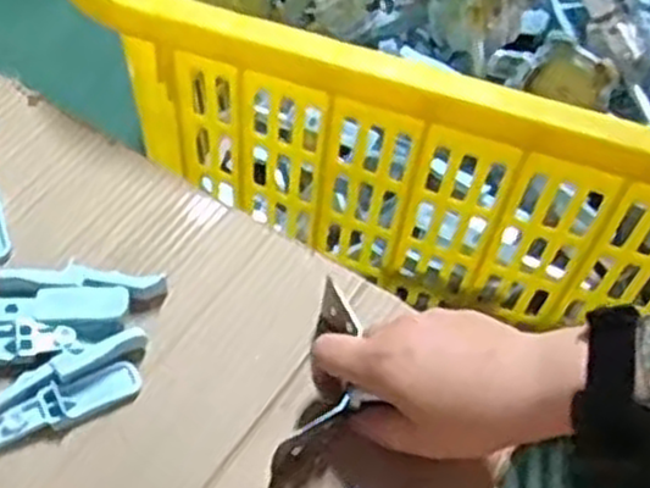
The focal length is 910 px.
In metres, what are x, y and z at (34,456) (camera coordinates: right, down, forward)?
(-0.154, 0.113, 0.475)

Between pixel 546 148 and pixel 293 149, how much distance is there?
0.20 m

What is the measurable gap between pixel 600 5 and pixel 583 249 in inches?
11.72

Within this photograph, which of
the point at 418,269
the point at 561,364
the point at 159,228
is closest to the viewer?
the point at 561,364

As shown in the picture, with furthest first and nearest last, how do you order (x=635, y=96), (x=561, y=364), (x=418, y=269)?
(x=635, y=96) > (x=418, y=269) > (x=561, y=364)

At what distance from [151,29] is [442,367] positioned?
283mm

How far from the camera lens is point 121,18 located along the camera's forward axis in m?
0.56

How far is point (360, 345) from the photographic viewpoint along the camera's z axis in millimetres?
458

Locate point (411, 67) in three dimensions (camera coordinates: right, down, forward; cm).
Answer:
(5.2, -10.5, 54.4)

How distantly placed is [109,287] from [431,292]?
0.33 meters

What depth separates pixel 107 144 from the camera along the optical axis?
597mm

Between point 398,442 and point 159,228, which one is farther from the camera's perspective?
point 159,228

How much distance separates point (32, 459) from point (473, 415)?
0.23 m

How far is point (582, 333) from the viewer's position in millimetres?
409

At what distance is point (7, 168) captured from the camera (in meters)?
0.58

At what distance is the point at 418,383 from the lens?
0.43 metres

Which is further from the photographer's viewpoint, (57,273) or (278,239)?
(278,239)

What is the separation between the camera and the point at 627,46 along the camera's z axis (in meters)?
0.82

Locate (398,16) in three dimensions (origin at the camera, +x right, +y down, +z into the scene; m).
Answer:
(0.070, -0.218, 0.874)

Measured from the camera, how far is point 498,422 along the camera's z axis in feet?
1.37

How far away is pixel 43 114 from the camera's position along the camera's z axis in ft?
2.01

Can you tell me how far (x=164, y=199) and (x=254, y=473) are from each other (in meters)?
0.19

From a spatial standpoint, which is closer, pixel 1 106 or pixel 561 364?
pixel 561 364
